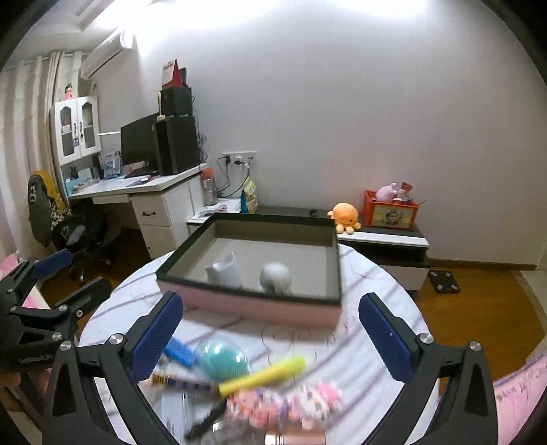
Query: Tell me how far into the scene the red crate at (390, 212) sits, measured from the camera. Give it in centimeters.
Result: 108.8 cm from the camera.
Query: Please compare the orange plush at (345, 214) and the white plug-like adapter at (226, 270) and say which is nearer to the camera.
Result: The white plug-like adapter is closer to the camera.
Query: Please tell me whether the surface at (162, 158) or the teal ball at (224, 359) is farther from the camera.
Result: The more distant is the surface at (162, 158).
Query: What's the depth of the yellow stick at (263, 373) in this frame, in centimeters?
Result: Maybe 19.0 cm.
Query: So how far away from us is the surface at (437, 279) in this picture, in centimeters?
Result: It's roughly 118.8 cm from the lens.
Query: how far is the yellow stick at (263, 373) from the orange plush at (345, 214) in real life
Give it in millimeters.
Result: approx 1026 mm
